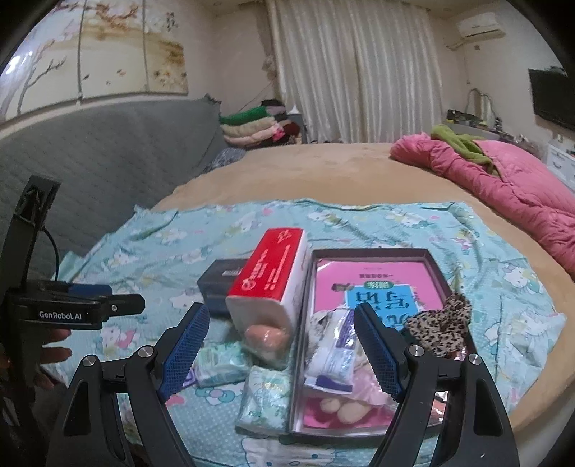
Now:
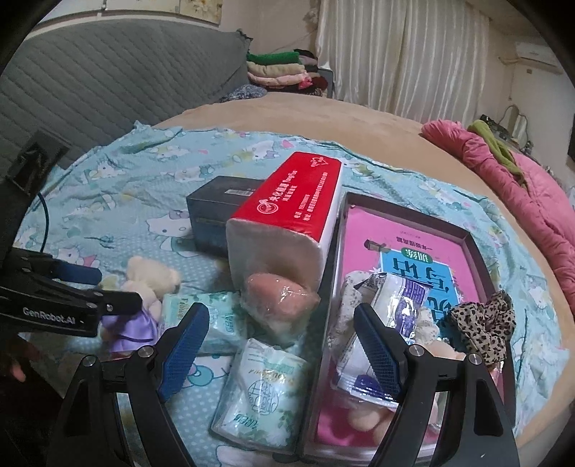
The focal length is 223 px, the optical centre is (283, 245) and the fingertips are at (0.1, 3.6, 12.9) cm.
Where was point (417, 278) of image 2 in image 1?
[377, 303]
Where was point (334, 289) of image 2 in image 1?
[306, 325]
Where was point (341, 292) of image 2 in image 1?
[309, 327]
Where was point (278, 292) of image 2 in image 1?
[263, 335]
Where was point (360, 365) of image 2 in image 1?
[317, 369]
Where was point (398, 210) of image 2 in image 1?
[359, 252]
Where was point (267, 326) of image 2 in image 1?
[261, 357]
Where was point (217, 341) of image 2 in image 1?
[234, 371]
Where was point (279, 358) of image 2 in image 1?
[272, 375]
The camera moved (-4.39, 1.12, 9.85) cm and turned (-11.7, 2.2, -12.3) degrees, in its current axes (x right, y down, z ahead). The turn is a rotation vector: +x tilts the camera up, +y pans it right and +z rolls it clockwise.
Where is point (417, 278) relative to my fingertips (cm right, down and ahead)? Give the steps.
Same point in image 1: (377, 303)
Lens distortion: too large to triangulate
Depth ≈ 22.9 cm
Right of the camera ≈ 15.9 cm
Down from the camera ≈ 3.9 cm
Offset = (right, down, depth) - fingertips = (15.9, 3.9, 22.9) - (0.1, 3.6, 12.9) = (15.8, 0.3, 10.0) cm
Would closing now pinch that exact spot? no
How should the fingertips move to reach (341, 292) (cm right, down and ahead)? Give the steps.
Same point in image 1: (309, 327)
Lens distortion: small
Without the rotation = (309, 327) rotated by (11.7, -2.2, 12.3) degrees = (287, 281)
Parallax in x = 287 - 341 = -54 px
Pixels from centre = 287 - 283 = 4 px
Depth = (focal length · move right - pixels from centre · move ahead) / parallax = (223 · (-4.39) - 4 · 9.85) / (-54) = (-978.97 - 39.4) / (-54) = -1018.37 / (-54) = 18.9 cm
Right of the camera ≈ 5.1 cm
Down from the camera ≈ 4.1 cm
Offset = (right, down, depth) - fingertips = (5.1, 4.1, 18.9) - (0.1, 3.6, 12.9) = (5.0, 0.5, 6.0) cm
Would closing now pinch that exact spot? no
